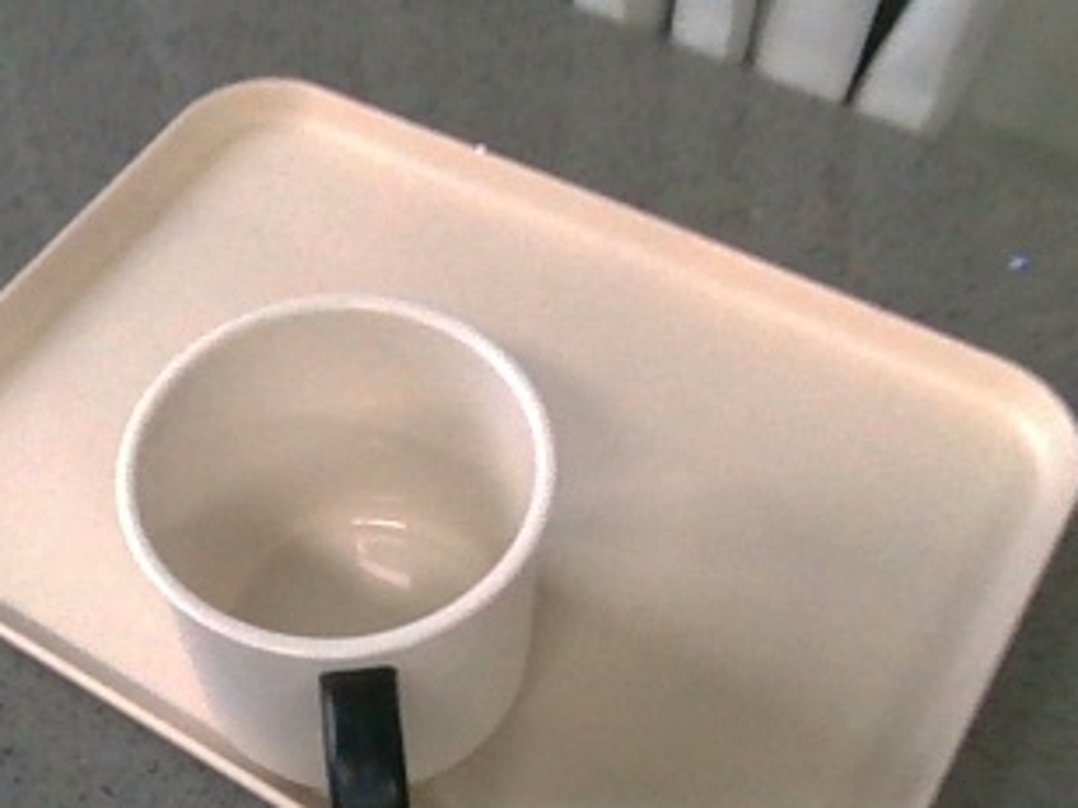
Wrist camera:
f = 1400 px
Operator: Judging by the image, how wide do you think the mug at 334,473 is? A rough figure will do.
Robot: Approximately 3 inches
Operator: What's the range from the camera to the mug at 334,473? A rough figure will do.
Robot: Approximately 14 inches
